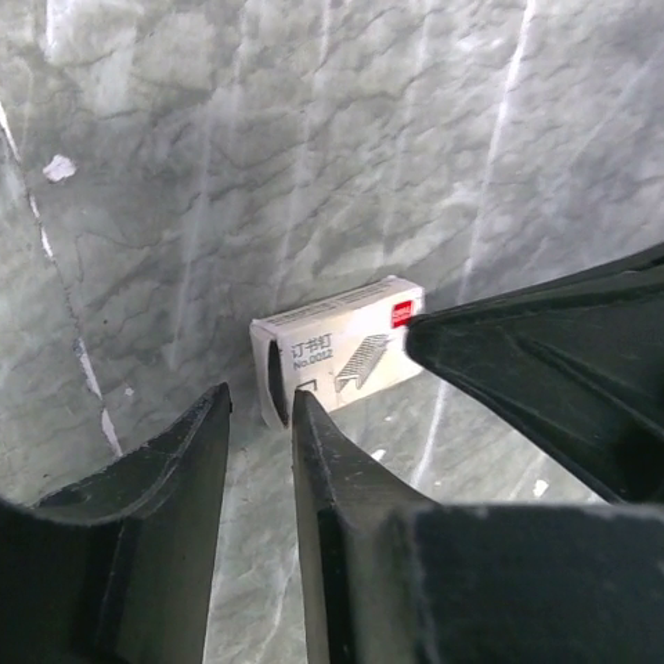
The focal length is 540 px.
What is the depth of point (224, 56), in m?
0.14
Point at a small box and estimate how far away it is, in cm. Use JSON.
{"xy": [336, 346], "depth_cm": 16.0}
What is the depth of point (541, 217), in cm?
20.8
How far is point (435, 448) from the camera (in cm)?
21.6
